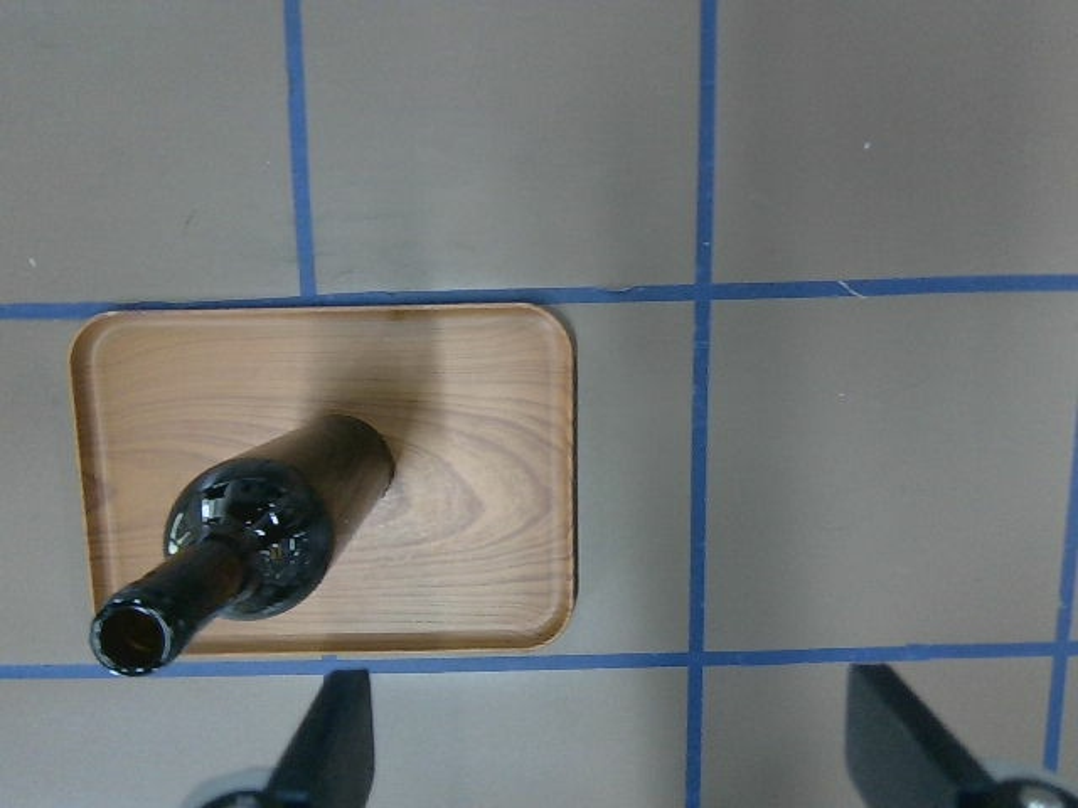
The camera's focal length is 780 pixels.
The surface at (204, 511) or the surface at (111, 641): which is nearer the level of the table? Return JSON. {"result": "surface at (204, 511)"}
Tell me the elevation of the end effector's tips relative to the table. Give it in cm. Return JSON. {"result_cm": 33.9}
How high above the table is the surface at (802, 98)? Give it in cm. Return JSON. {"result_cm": 0.0}
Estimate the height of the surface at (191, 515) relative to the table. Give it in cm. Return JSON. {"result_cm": 16.8}
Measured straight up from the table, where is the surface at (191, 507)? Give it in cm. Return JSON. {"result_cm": 16.5}
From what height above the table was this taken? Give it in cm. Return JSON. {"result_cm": 48.9}
